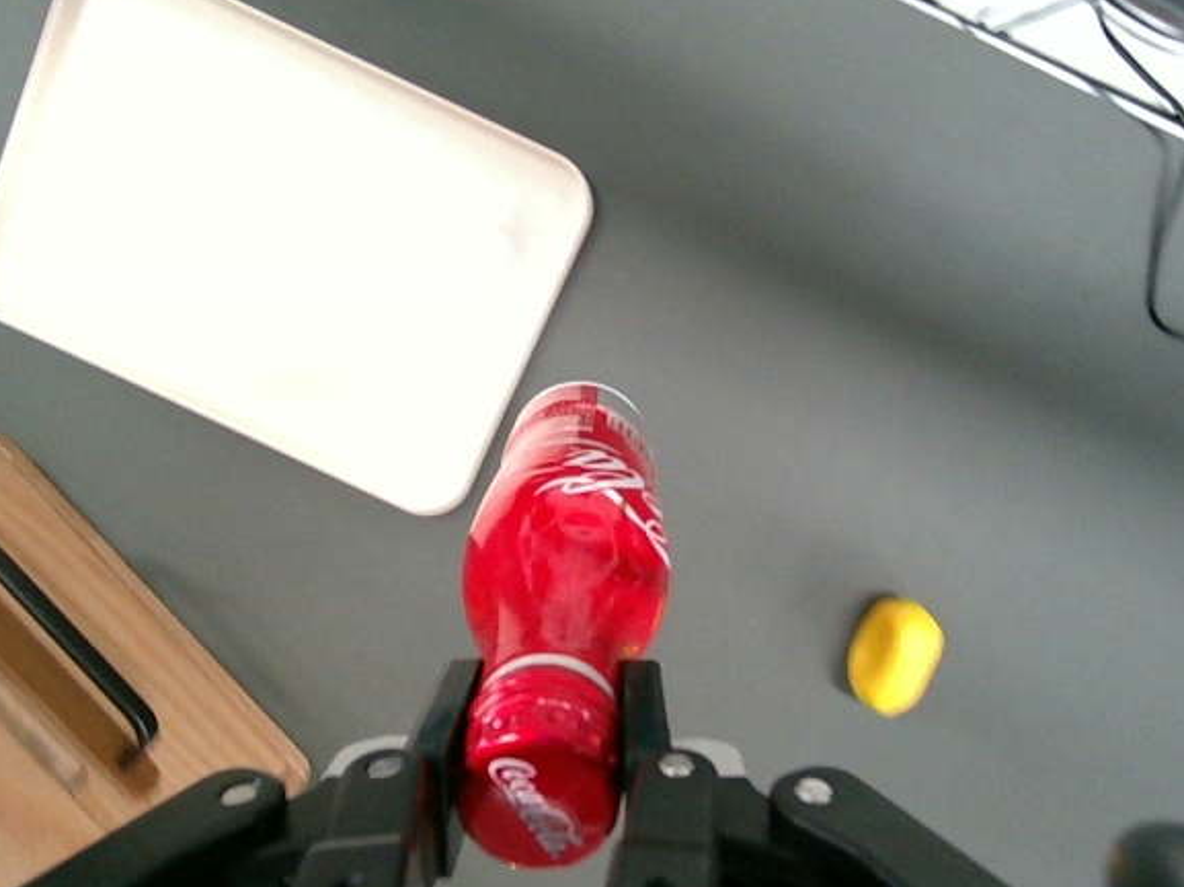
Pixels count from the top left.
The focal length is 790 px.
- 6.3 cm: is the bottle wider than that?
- No
